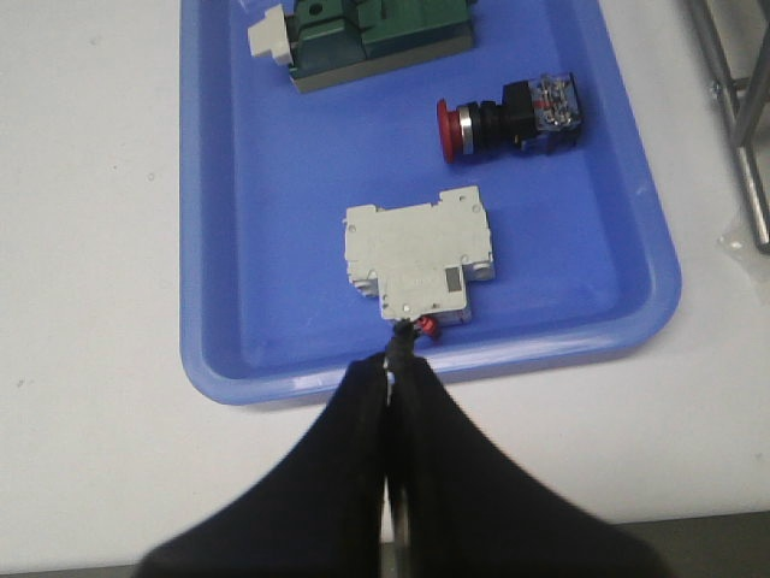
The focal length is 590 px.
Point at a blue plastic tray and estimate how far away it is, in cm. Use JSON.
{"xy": [277, 159], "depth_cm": 38.5}
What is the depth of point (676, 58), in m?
0.35
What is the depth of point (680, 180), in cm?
32.8
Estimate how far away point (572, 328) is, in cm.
29.0
